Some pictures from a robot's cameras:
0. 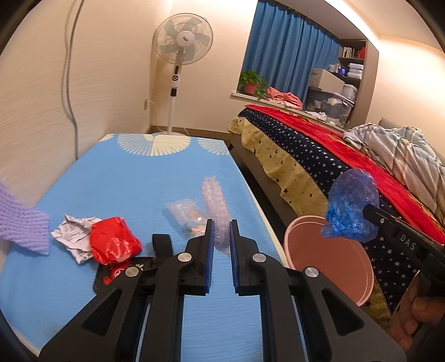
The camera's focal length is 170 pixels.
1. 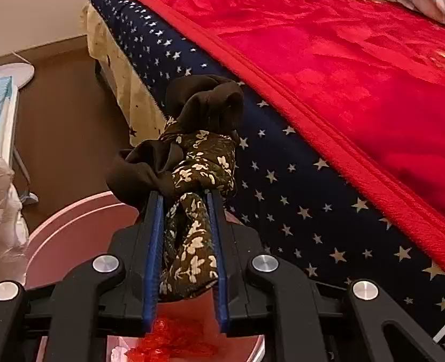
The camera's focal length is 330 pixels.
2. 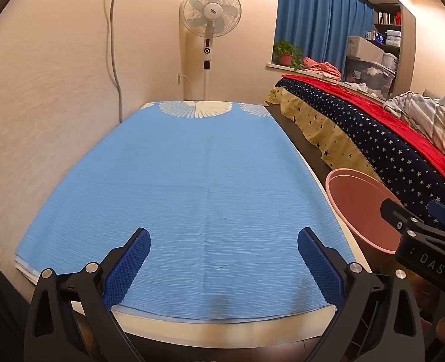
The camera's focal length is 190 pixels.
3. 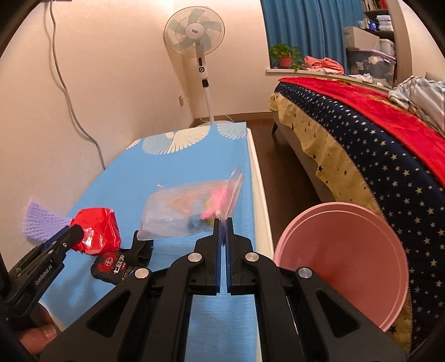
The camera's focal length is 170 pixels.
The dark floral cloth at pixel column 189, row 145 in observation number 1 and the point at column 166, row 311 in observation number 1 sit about 410 mm from each other.
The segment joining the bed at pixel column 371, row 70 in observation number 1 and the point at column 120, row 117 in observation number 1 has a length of 981 mm.
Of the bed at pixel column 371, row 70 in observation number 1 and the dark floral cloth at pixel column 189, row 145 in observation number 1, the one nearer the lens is the dark floral cloth.
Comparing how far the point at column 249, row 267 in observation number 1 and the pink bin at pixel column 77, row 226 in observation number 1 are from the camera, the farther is the pink bin at pixel column 77, row 226 in observation number 1.
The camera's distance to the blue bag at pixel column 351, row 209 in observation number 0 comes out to 167 mm.
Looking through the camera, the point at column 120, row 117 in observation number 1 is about 1099 mm away.
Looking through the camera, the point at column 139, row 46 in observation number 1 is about 460 mm away.
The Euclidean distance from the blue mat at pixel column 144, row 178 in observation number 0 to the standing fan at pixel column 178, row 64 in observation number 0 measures 1163 mm.
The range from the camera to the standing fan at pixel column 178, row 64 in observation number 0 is 1075 mm.
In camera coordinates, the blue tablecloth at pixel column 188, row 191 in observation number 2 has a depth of 278 mm.
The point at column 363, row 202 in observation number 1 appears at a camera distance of 184 mm.
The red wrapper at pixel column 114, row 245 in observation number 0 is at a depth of 175 mm.
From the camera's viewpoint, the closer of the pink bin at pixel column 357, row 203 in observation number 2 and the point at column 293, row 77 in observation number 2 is the pink bin at pixel column 357, row 203 in observation number 2.
